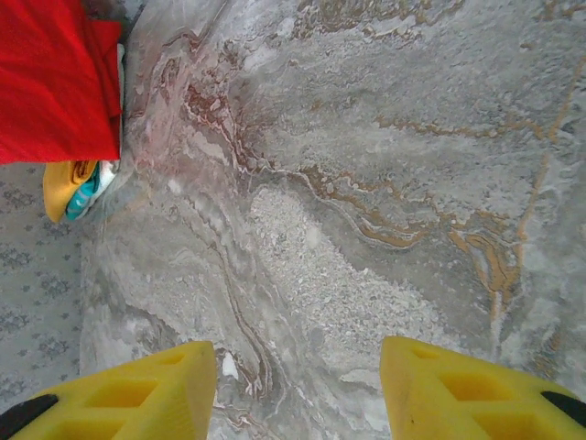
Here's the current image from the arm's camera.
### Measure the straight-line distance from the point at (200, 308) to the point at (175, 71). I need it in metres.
0.237 m

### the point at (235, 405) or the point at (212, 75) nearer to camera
the point at (235, 405)

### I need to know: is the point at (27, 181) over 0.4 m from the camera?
yes

